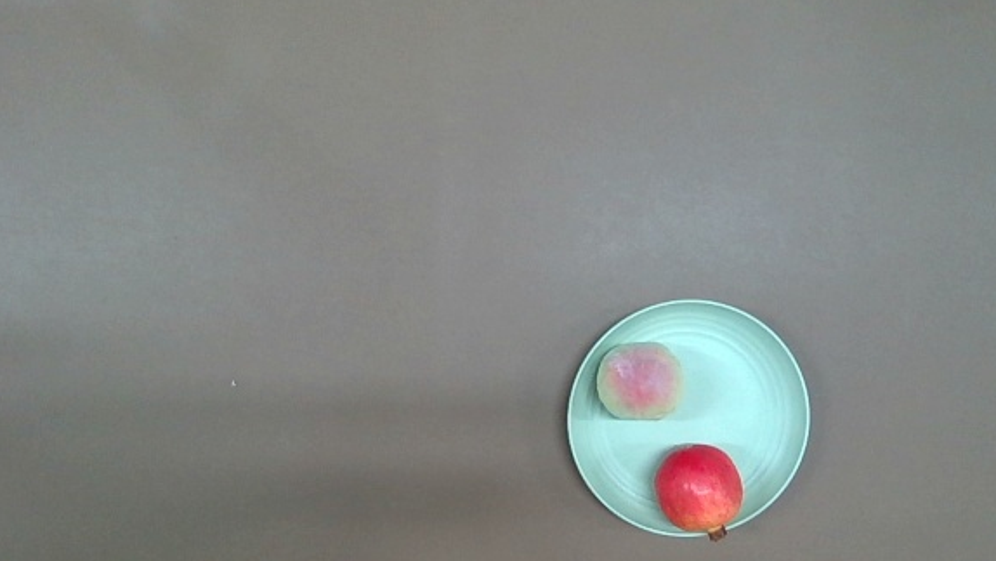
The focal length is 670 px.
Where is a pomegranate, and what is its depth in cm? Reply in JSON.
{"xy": [698, 481], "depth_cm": 59.1}
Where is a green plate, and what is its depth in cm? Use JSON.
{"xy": [743, 407], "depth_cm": 64.0}
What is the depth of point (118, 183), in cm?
65.6
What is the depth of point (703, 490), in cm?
58.9
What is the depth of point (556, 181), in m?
0.633
